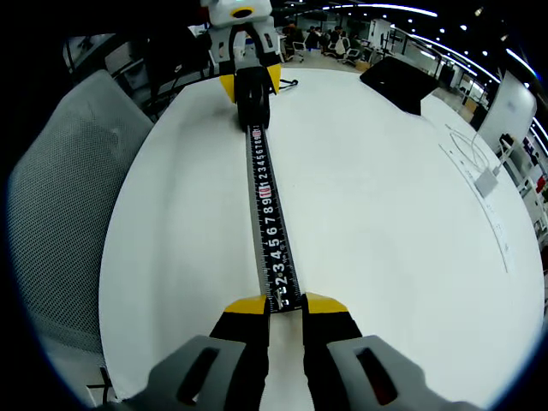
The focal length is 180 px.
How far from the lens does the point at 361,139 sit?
9.36 inches

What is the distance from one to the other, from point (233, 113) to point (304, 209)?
0.226 meters

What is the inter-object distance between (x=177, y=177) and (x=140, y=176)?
0.075 metres

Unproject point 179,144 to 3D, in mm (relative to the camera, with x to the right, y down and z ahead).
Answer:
(-156, -102, 236)

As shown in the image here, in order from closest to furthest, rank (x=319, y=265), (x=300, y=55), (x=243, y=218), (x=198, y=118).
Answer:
(x=319, y=265)
(x=243, y=218)
(x=198, y=118)
(x=300, y=55)

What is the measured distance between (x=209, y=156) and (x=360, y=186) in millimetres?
188

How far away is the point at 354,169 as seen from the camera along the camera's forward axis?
0.202 meters

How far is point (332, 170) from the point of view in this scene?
0.655 feet

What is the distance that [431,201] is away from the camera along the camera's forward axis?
17.9 centimetres

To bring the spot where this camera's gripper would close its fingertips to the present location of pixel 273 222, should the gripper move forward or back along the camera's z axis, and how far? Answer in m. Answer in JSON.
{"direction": "forward", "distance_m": 0.023}

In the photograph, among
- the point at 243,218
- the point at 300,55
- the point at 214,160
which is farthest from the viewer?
the point at 300,55

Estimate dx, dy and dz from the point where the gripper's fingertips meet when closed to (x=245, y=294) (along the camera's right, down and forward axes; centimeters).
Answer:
(-3.2, 0.4, 0.4)

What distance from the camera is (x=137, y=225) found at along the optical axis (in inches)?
6.30

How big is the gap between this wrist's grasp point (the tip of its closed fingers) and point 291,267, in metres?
0.021

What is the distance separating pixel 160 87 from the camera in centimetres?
72.6

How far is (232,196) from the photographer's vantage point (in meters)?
0.180

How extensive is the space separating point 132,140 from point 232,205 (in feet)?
0.933

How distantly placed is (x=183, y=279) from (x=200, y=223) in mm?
57

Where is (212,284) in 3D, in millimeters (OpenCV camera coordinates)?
(-56, 61, 133)

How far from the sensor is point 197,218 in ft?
0.543

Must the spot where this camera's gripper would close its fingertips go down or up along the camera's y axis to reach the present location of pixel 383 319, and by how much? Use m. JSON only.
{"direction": "down", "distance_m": 0.030}

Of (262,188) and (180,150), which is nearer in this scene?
(262,188)

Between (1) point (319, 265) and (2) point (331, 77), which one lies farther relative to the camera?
(2) point (331, 77)

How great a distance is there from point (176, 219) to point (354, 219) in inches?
6.98

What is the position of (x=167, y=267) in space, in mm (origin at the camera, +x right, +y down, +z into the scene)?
(-104, 53, 138)

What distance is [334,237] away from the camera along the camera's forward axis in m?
0.156

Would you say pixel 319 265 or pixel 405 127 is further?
pixel 405 127
